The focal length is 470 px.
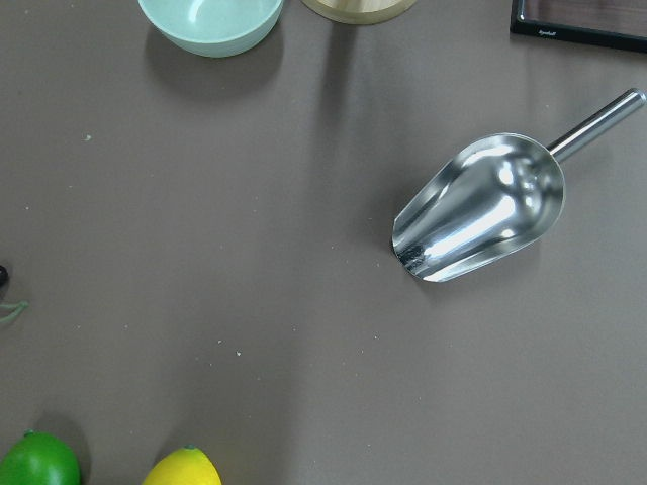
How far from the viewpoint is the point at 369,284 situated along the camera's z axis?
41.1cm

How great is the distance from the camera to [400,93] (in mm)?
447

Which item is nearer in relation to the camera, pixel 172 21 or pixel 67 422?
pixel 67 422

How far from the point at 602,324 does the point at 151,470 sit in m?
0.399

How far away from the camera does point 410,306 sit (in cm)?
40.7

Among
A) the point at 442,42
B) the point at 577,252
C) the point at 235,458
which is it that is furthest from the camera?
the point at 442,42

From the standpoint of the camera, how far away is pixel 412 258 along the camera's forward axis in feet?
1.333

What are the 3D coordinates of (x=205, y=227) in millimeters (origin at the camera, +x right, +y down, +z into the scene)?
(-108, -12, 422)

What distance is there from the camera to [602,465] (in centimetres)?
38.0

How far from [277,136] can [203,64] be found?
10.6 centimetres

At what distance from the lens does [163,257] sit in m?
0.417

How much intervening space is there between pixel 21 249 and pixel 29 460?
0.180 meters

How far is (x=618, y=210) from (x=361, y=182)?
0.767ft

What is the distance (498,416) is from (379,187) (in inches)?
8.70

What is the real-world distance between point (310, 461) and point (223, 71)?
363mm

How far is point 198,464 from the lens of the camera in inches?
13.63

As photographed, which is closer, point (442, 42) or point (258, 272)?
point (258, 272)

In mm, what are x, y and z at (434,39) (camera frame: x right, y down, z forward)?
(107, -197, 458)

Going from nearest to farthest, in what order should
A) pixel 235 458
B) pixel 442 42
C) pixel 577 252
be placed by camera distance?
pixel 235 458
pixel 577 252
pixel 442 42

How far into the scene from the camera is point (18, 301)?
0.409m

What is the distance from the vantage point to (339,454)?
384 mm

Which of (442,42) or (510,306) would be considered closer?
(510,306)

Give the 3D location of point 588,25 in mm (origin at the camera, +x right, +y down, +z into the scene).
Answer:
(249, -203, 439)
